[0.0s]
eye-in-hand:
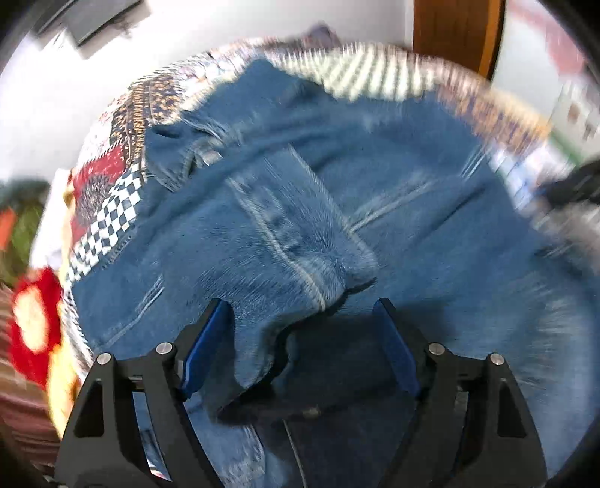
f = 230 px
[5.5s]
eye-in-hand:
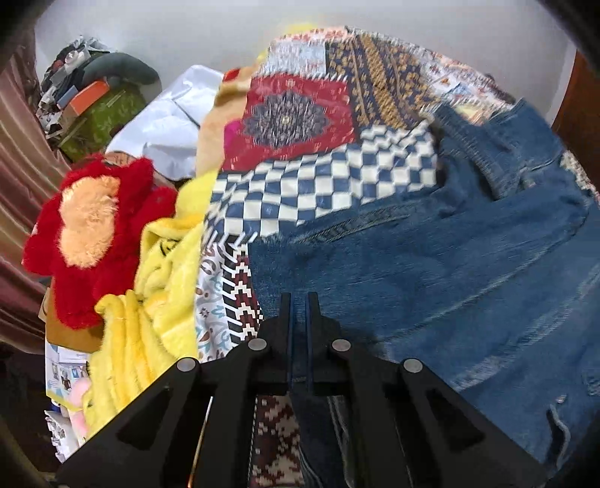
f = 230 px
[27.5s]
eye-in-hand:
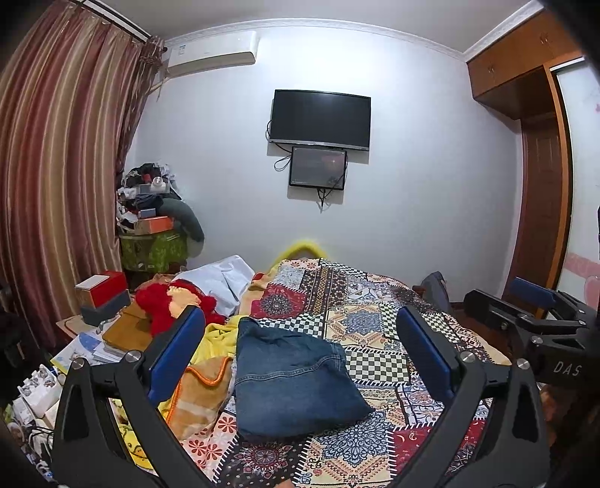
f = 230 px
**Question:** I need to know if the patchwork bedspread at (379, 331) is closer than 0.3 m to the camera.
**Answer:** nope

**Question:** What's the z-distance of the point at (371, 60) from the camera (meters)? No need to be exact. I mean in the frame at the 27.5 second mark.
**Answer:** 1.42 m

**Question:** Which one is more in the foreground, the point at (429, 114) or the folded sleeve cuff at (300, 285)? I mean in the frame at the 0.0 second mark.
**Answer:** the folded sleeve cuff at (300, 285)

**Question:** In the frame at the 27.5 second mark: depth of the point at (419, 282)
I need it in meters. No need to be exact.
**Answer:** 1.81 m

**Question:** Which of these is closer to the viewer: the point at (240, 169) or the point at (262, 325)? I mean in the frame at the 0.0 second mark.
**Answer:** the point at (262, 325)

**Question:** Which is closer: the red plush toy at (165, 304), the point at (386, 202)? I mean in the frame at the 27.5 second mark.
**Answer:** the red plush toy at (165, 304)

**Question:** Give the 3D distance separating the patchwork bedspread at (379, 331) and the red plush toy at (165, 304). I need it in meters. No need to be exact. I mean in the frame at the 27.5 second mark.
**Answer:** 0.65 m

